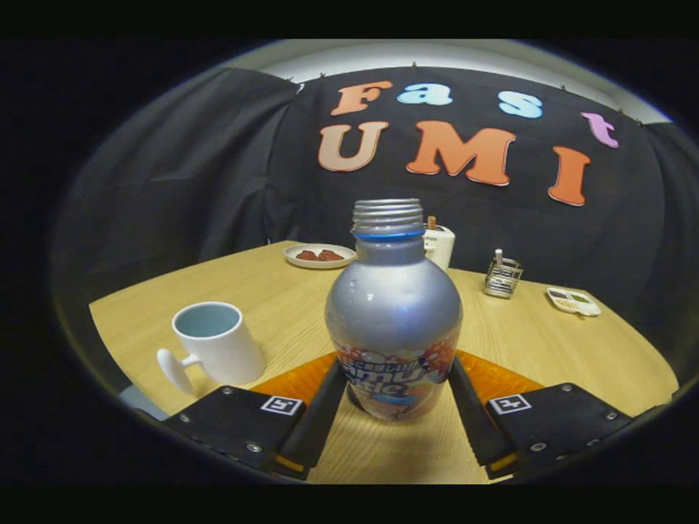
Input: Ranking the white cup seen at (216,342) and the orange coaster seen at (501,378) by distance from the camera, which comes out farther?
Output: The white cup.
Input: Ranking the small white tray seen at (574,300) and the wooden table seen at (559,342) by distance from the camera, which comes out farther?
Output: The small white tray.
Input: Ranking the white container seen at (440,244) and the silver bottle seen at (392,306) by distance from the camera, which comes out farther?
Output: The white container.
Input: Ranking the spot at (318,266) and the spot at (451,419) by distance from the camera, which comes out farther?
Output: The spot at (318,266).
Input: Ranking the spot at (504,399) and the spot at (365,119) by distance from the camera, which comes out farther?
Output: The spot at (365,119).
